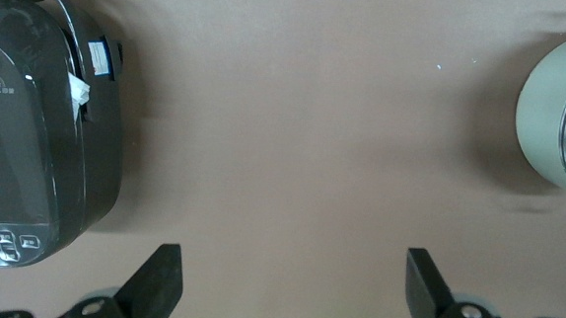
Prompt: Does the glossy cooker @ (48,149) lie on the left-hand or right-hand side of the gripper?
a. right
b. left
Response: b.

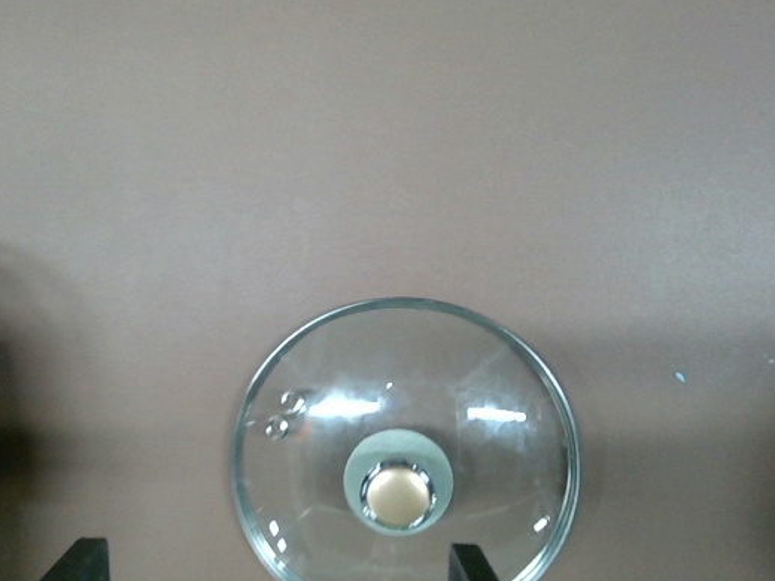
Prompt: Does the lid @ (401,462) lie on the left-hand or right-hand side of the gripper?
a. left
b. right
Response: b.

